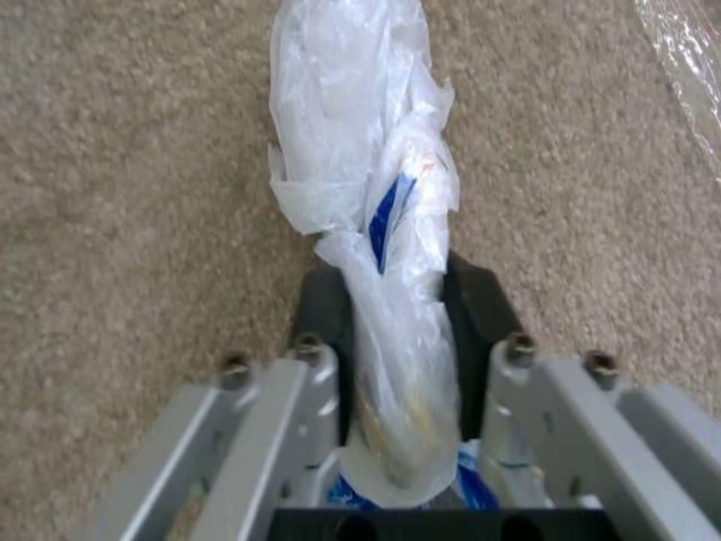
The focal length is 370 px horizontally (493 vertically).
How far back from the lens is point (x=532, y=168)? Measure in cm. 16.5 cm
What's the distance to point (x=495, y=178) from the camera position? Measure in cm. 16.3 cm
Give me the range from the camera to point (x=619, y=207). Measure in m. 0.169 m
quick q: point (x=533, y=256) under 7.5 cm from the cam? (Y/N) N
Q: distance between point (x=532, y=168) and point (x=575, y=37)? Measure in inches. 2.2 in
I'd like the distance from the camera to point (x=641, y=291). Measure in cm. 16.6 cm
